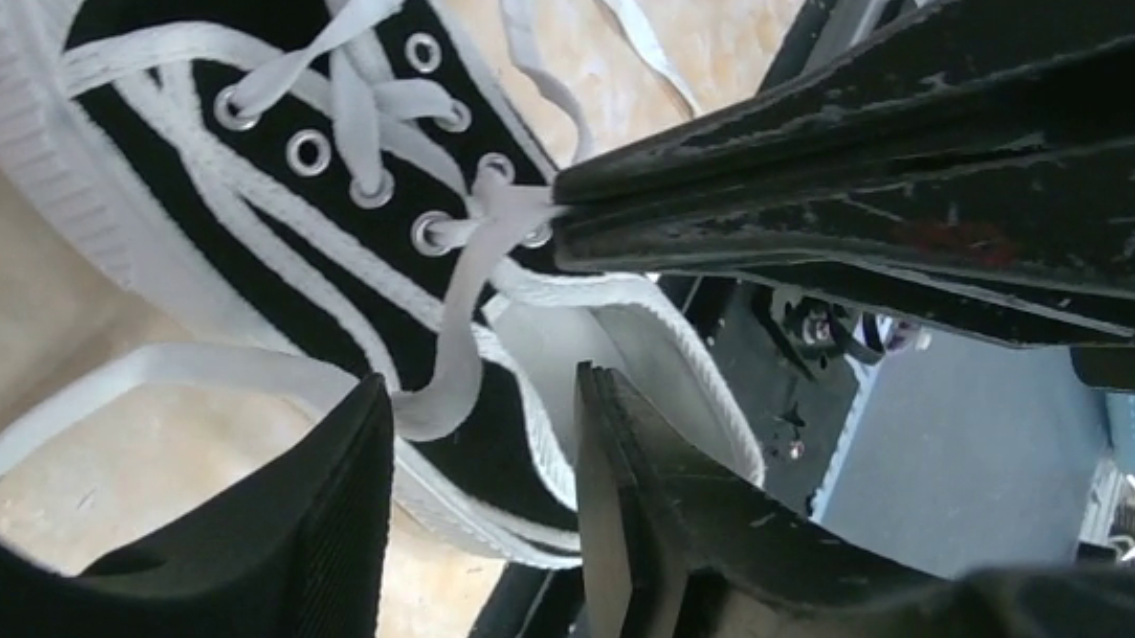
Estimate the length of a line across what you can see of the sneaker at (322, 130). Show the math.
True size: about 9.2 cm
Endpoints: (118, 283), (459, 29)
Size in pixels = sqrt((459 - 118)^2 + (283 - 29)^2) = 425 px
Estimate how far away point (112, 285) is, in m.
0.206
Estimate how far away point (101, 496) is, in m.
0.206
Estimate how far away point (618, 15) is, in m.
0.317
